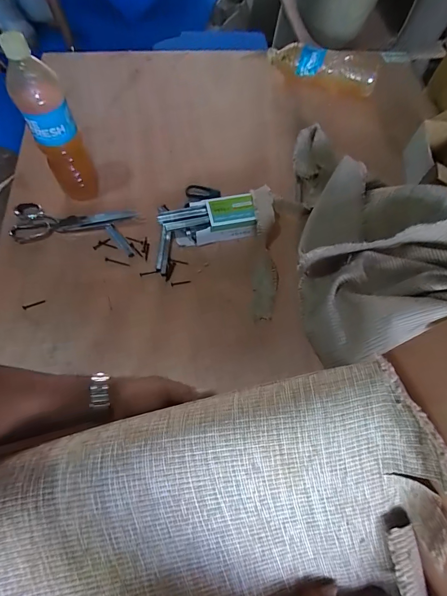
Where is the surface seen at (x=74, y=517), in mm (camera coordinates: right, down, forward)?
(-140, 207, 313)

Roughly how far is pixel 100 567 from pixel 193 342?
351 mm

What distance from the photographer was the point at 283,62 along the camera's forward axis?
79.5 centimetres

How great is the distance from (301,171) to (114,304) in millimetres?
474

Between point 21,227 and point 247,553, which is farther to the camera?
point 21,227

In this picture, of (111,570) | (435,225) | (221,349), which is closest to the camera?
(111,570)

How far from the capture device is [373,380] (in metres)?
0.344

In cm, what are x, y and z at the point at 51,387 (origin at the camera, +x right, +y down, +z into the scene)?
(-19.6, 10.2, 37.9)

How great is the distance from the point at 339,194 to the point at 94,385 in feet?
1.762

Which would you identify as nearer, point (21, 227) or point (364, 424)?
point (364, 424)

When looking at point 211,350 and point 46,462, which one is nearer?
point 46,462

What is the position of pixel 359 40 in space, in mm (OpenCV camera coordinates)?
(437, -829, 1069)

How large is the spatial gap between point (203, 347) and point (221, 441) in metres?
0.290

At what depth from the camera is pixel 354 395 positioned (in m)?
0.341

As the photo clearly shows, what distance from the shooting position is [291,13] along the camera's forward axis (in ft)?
3.734

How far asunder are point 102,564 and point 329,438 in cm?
24.7

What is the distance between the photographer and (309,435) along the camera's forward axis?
0.333 metres

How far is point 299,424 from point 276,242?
40.8 centimetres

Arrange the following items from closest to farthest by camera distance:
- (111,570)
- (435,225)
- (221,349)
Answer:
(111,570) < (435,225) < (221,349)

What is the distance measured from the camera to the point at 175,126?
0.878 metres

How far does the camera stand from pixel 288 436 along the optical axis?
0.332 m

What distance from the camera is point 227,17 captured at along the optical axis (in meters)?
1.796

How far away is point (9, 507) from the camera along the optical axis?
316 mm
